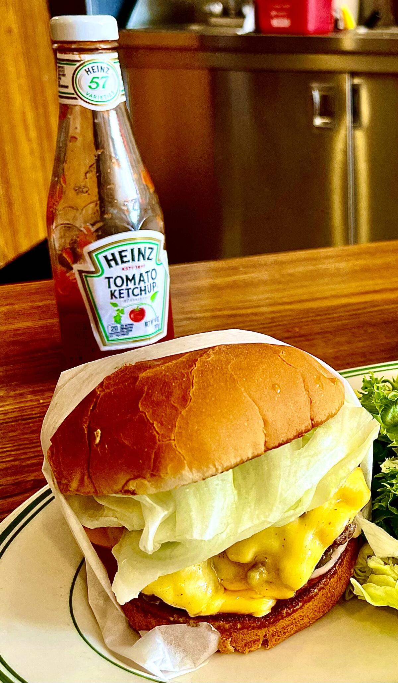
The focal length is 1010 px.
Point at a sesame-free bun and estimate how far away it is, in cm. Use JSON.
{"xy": [189, 417], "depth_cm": 37.2}
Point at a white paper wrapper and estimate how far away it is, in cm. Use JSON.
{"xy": [104, 606], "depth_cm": 40.4}
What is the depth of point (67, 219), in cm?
50.4
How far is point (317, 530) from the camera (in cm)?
39.8
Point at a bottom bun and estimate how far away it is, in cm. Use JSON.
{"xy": [249, 625], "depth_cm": 39.1}
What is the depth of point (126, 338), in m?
0.500
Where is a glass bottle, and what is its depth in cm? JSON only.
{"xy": [102, 206], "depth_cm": 49.8}
